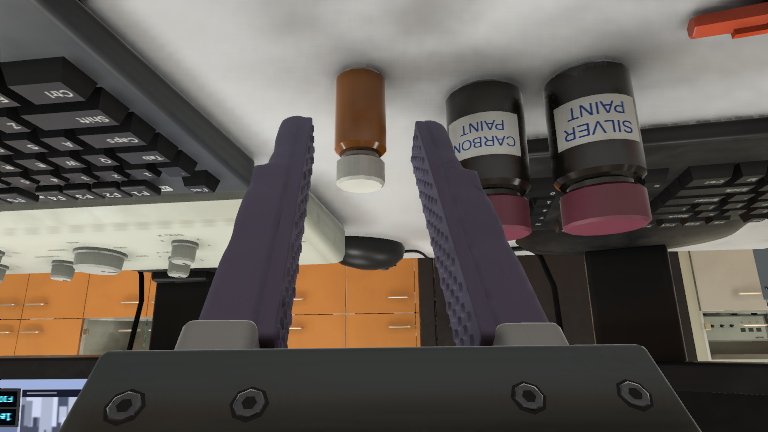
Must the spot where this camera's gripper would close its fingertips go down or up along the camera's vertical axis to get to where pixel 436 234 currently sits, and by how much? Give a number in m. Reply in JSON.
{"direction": "down", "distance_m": 0.034}

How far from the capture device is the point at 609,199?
166 mm

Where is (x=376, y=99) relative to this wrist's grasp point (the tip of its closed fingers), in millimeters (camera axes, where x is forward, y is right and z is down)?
(15, 5, -19)

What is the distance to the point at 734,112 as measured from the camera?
0.746 ft

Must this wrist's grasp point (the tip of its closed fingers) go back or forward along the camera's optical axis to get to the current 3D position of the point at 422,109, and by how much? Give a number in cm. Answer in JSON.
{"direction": "forward", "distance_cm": 5.4}

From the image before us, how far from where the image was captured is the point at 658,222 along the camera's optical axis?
35.7cm

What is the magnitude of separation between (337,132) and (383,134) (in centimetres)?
1.9

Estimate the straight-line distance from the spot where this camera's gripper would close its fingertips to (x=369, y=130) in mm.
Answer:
11

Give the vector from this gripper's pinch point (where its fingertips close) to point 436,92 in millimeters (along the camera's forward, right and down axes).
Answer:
(39, 32, -29)

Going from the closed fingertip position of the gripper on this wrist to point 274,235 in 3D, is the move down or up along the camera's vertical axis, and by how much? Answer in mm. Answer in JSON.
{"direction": "down", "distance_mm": 34}

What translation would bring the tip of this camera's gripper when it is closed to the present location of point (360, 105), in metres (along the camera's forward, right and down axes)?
(0.011, -0.002, -0.016)

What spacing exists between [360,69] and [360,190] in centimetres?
5.0

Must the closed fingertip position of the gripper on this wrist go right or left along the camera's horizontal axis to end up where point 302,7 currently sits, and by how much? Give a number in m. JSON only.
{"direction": "left", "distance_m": 0.020}

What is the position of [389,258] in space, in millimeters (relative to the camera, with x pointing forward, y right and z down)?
(535, 7, 52)

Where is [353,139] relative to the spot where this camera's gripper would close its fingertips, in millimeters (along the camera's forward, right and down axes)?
(8, -4, -1)

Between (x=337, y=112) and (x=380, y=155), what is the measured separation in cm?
2.5

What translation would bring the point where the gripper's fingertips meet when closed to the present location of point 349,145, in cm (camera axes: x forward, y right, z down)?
(1.0, -0.6, 0.1)

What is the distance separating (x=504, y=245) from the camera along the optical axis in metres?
0.103

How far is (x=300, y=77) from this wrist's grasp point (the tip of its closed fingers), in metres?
0.050

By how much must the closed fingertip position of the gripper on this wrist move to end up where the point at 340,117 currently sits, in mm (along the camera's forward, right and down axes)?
(14, -10, -11)
